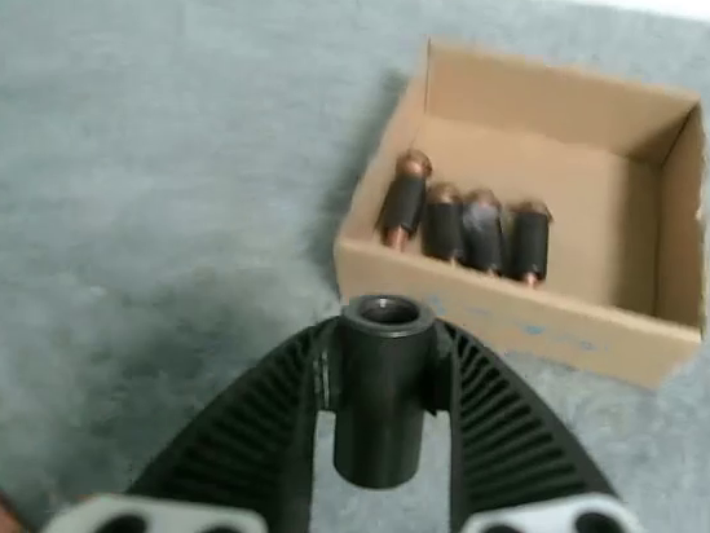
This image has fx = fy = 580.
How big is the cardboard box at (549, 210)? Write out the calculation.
Real size ≈ 15.3 cm
Opposite edges: (368, 167), (703, 247)
Size in pixels = √((703 − 368)² + (247 − 167)²) = 344 px
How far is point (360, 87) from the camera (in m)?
0.379
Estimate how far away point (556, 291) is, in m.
0.289
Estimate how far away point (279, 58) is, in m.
0.392
